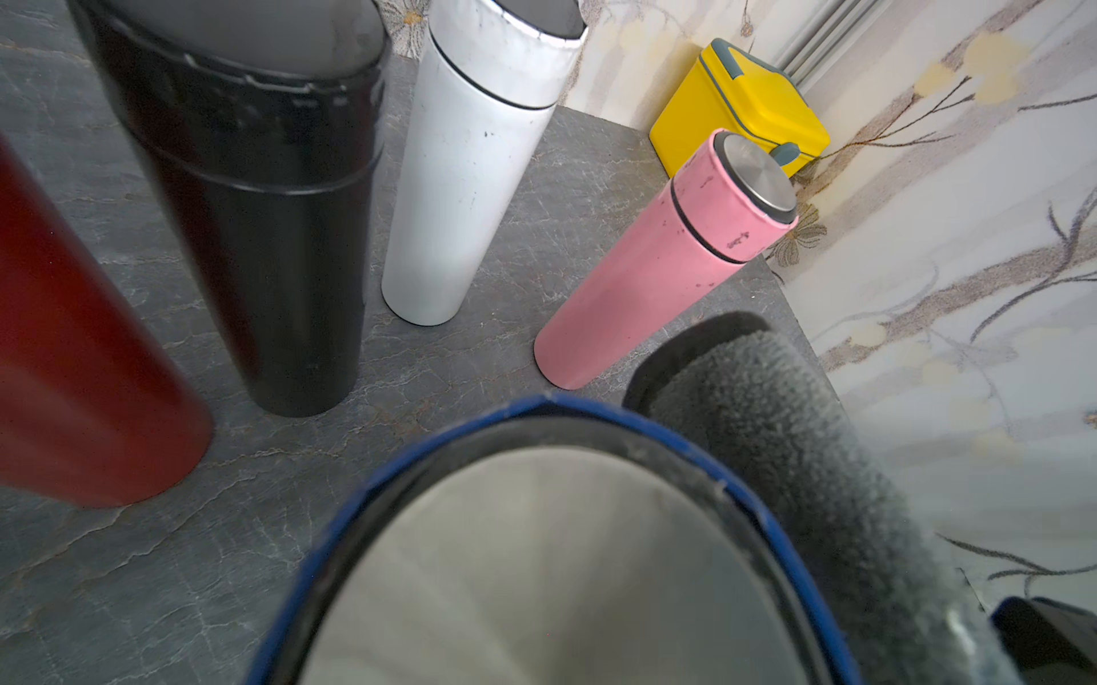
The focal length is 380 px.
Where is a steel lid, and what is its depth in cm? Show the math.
Position in the image: (756, 172)
Edges: (718, 134), (796, 214)
Size in the image = sqrt((796 - 718)**2 + (214 - 134)**2) = 112 px
Actual size ~ 5.5 cm
Distance = focal length * actual size / size in the image = 380 * 5.5 / 112 = 18.7 cm
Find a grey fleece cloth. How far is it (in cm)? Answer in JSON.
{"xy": [748, 403], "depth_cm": 8.8}
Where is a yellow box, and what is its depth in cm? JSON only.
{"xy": [733, 93], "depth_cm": 51.8}
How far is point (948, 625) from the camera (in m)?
0.063
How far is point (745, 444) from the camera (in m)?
0.085
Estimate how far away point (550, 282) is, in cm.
39.8
